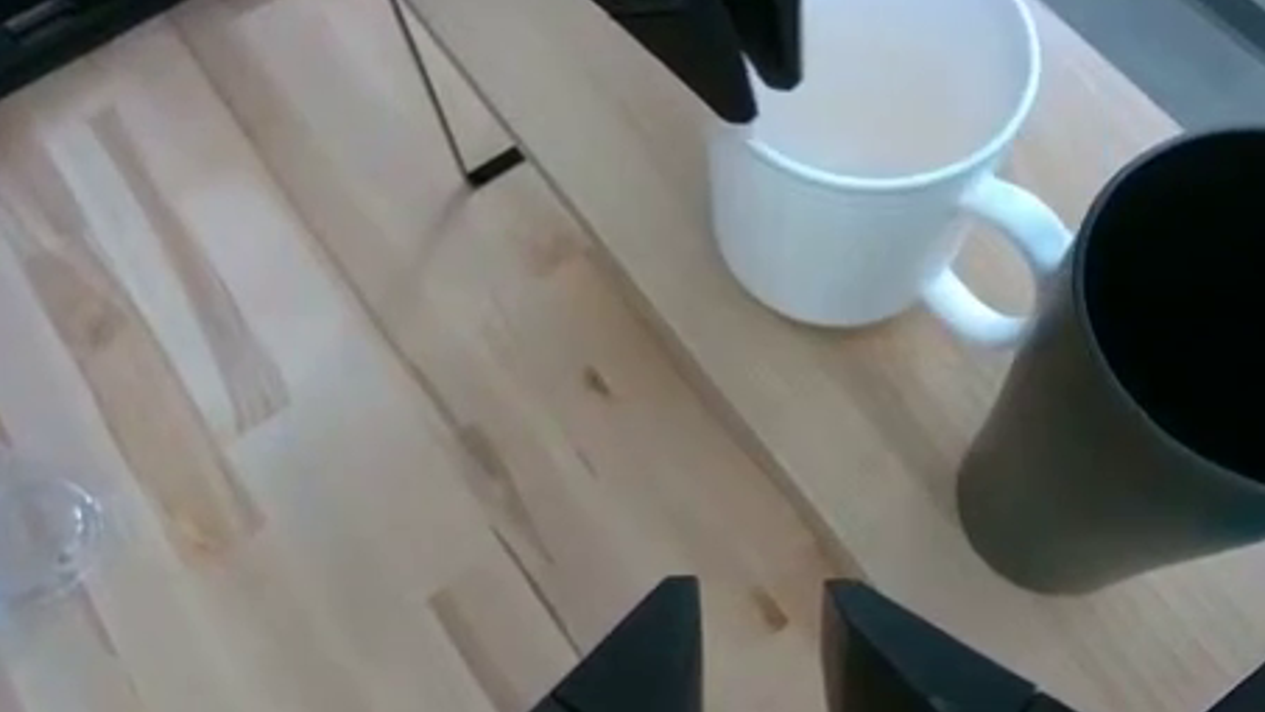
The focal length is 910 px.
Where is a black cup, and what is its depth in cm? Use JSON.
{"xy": [1263, 378], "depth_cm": 20.9}
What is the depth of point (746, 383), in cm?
30.2
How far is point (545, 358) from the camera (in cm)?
47.1
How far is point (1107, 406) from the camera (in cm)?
16.3
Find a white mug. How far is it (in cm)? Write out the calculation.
Position in the image: (833, 258)
Endpoints: (710, 153), (1006, 153)
Size in pixels = 1006 − 710 = 296 px
Actual size ≈ 7.7 cm
Distance = focal length × actual size / size in pixels = 910 × 7.7 / 296 = 23.7 cm
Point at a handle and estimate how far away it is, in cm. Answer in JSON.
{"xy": [995, 199], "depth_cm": 23.1}
